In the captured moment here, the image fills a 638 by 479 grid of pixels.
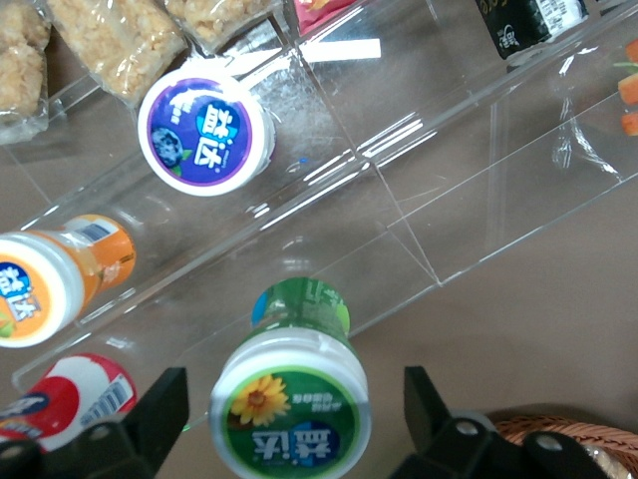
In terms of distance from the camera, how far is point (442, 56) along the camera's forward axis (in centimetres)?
31.7

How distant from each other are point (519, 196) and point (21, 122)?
404 millimetres

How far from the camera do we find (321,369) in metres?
0.122

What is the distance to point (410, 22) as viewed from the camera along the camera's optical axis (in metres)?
0.311

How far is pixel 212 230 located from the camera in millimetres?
345

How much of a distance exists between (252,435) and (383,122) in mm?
271

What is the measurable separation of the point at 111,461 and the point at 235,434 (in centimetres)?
4.9

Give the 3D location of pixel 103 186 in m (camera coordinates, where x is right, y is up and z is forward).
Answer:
(-0.193, 0.047, 0.335)

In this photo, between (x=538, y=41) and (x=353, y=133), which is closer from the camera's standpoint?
(x=538, y=41)

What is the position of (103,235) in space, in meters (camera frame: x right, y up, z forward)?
(-0.134, 0.003, 0.232)

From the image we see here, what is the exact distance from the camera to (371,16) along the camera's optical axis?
0.309 metres

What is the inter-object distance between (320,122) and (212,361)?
0.685ft

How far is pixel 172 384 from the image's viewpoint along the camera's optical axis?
128 mm

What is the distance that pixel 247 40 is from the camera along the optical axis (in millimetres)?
305

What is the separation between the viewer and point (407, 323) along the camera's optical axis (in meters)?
0.368

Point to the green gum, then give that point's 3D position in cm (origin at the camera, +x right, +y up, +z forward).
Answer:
(290, 404), at (-1.1, -5.3, 12.4)

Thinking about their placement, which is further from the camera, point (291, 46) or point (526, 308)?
point (526, 308)

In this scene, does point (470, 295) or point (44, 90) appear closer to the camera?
point (44, 90)
